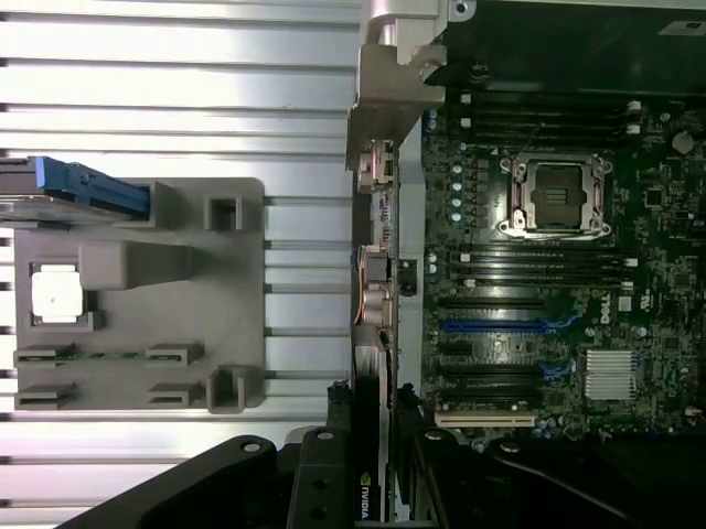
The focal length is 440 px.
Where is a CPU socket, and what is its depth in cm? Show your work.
Pixel: (557, 187)
Edges: (510, 195), (604, 198)
Apparent span = √((604 − 510)² + (198 − 195)²) = 94 px
Actual span ≈ 8.5 cm
Depth = focal length × actual span / apparent span = 440 × 8.5 / 94 = 39.8 cm
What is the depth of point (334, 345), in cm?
39.9
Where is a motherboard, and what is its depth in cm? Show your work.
Pixel: (565, 237)
Edges: (563, 96), (563, 438)
Apparent span = 438 − 96 = 342 px
Actual span ≈ 30.6 cm
Depth = focal length × actual span / apparent span = 440 × 30.6 / 342 = 39.4 cm
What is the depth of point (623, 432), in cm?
39.3
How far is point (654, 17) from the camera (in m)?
0.26
